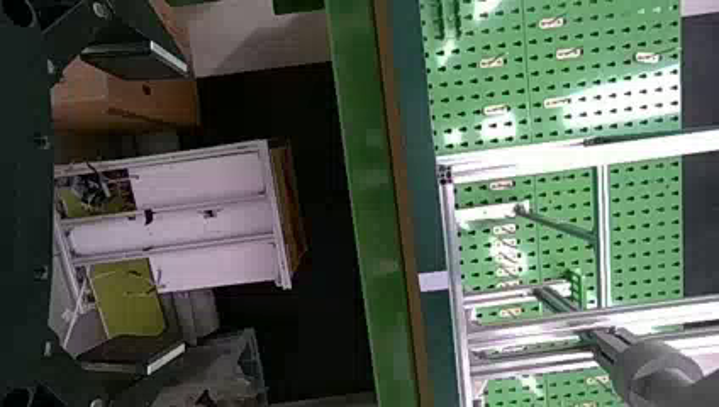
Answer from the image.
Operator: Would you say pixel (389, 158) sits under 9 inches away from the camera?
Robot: no
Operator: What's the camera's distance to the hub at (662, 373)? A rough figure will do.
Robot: 13 inches
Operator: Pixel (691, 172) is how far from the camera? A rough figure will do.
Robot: 50 inches
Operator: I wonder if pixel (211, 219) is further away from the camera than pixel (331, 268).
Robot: no
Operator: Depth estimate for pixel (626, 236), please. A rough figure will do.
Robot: 49 inches
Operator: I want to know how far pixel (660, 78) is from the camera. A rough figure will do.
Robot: 46 inches
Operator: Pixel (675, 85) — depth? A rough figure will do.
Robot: 47 inches
